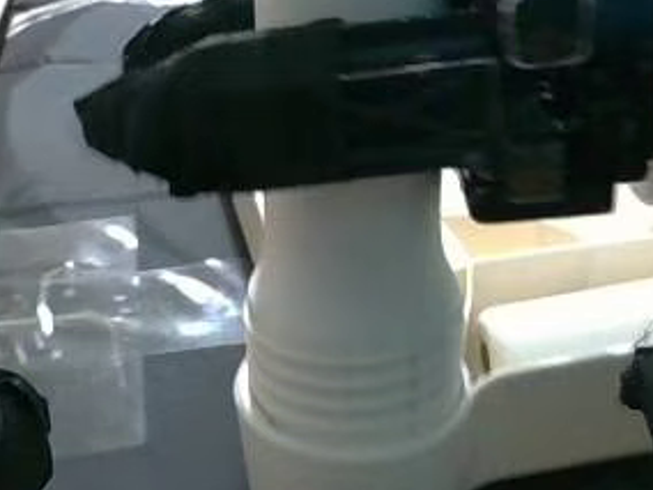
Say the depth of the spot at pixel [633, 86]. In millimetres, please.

approx. 155 mm

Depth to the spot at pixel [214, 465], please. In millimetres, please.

approx. 247 mm

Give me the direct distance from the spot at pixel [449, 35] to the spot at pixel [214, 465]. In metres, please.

approx. 0.143 m

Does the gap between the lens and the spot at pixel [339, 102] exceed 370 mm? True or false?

false

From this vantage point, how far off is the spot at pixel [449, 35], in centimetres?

approx. 14.9 cm

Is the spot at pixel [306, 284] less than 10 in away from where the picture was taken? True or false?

true

